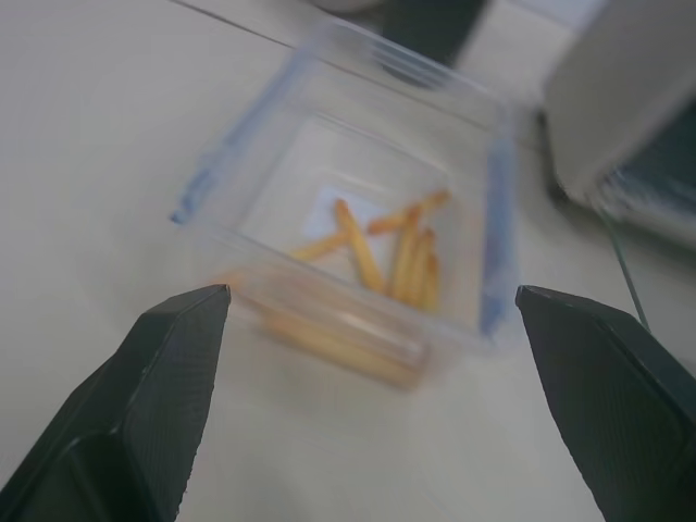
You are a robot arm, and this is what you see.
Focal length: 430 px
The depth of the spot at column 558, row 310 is 0.086 m.
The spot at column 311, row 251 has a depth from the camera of 0.232 m.
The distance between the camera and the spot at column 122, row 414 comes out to 0.056 m.
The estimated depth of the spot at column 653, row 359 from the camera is 0.064 m.
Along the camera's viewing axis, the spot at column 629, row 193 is 0.289 m out.
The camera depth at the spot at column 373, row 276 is 0.227 m.
